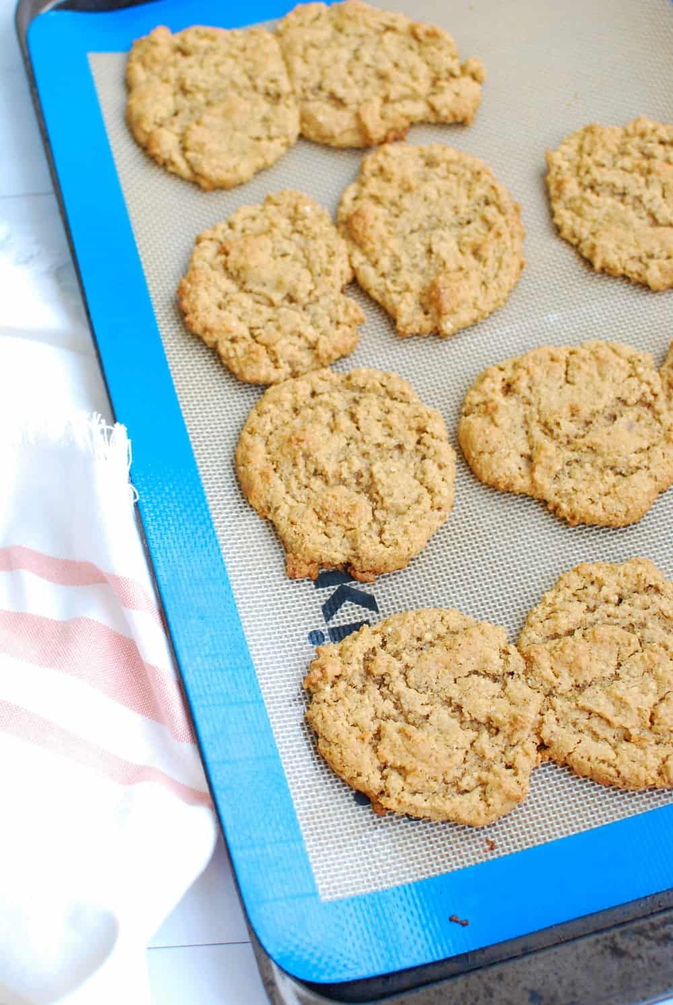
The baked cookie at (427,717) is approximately 7.6 cm in width.
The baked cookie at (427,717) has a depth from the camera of 47.2 cm.
